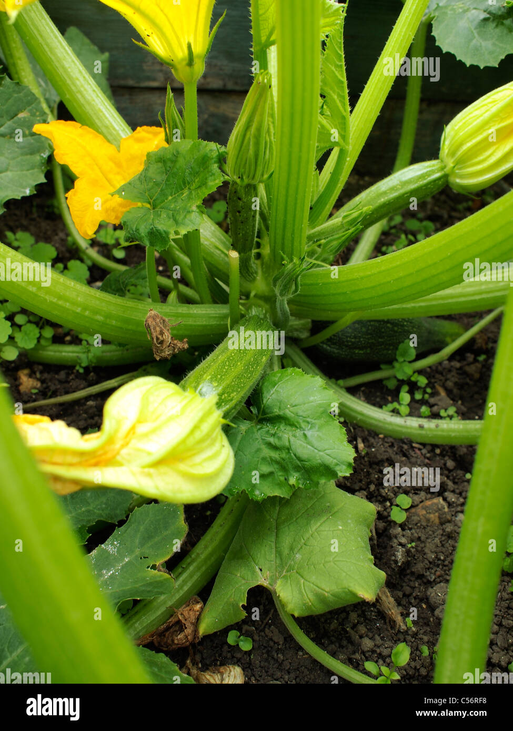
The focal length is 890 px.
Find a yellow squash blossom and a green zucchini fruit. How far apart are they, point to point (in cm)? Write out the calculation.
Yellow squash blossom: at (138, 446), depth ~ 53.0 cm
Green zucchini fruit: at (384, 339), depth ~ 86.3 cm
Difference across the image ~ 20.7 cm
Depth difference = 86.3 - 53.0 = 33.3 cm
Distance = sqrt(difference across the image**2 + depth difference**2) = sqrt(20.7**2 + 33.3**2) = 39.2 cm
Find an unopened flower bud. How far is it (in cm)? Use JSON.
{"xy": [253, 135], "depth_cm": 65.2}
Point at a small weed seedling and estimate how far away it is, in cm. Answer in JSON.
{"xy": [405, 376], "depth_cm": 87.3}
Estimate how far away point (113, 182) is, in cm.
70.2
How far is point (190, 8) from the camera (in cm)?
61.9
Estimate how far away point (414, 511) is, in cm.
78.1
